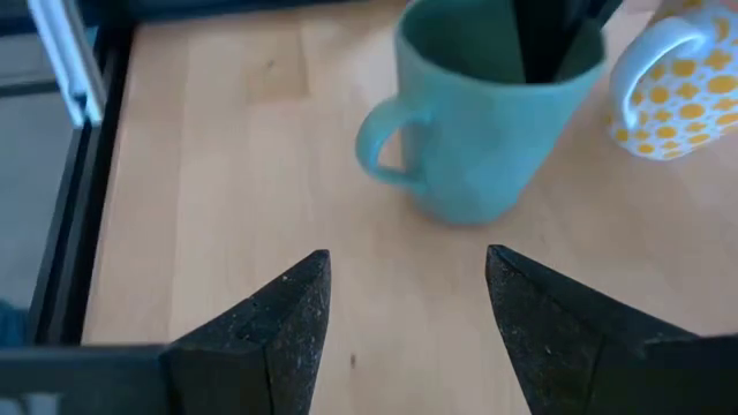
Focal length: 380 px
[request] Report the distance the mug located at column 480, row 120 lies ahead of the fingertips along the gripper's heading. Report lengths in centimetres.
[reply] Roughly 6.0 cm.
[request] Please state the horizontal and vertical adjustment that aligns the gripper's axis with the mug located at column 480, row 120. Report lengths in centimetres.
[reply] The gripper should go 3.5 cm to the right and 3.6 cm up.
